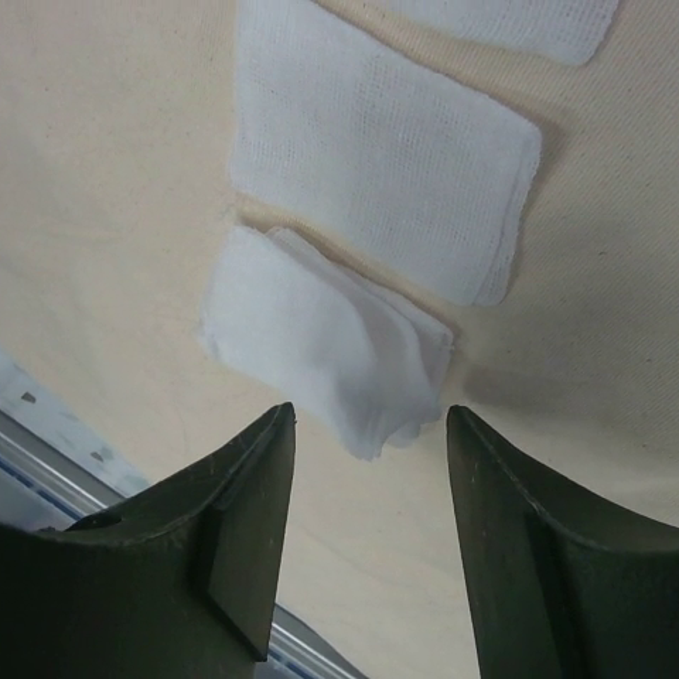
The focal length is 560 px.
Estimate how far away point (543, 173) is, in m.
0.107
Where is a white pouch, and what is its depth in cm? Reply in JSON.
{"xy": [556, 28], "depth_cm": 9.0}
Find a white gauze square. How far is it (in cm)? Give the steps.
Pixel: (402, 161)
Endpoints: (236, 75), (518, 224)
Span in the image = sqrt((518 - 236)^2 + (224 - 75)^2) = 319 px
Physical span: about 6.9 cm
Distance = focal length * physical span / span in the image = 560 * 6.9 / 319 = 12.1 cm
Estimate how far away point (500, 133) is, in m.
0.103
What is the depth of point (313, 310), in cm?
15.5
